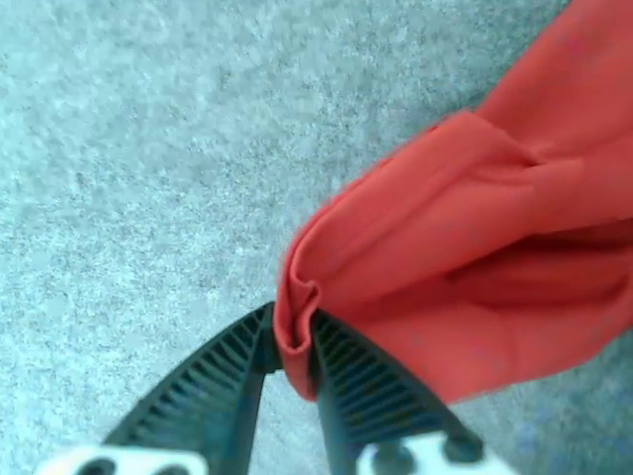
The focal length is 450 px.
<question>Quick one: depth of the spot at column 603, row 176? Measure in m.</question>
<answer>About 0.161 metres</answer>
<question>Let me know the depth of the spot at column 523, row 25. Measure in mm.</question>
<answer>About 196 millimetres</answer>
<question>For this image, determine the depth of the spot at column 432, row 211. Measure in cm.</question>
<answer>About 15.3 centimetres</answer>
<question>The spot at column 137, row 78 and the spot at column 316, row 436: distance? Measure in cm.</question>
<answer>About 20.2 centimetres</answer>
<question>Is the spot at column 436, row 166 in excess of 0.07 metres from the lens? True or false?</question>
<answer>True</answer>
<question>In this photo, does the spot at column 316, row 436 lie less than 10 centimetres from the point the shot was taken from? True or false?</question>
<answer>False</answer>
